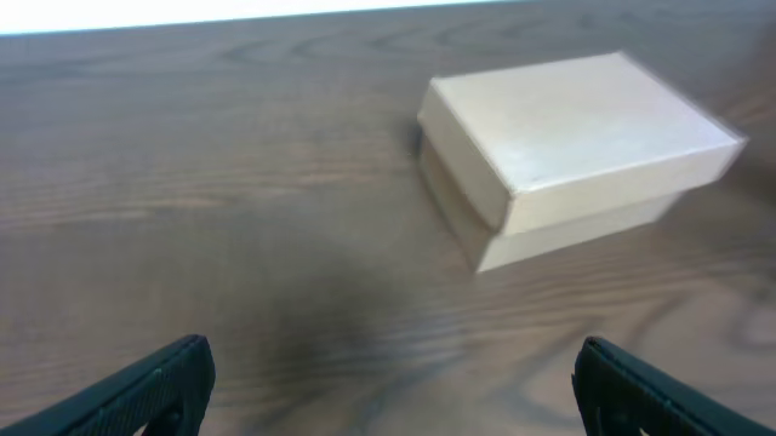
For alignment with the box at (570,141), is a left correction of the hand required?
1: Yes 2: No

2

Please estimate how far the box at (570,141) lies ahead of the gripper tips along its pointing axis.
1: 0.420 meters 2: 0.868 meters 3: 0.203 meters 4: 1.794 meters

3

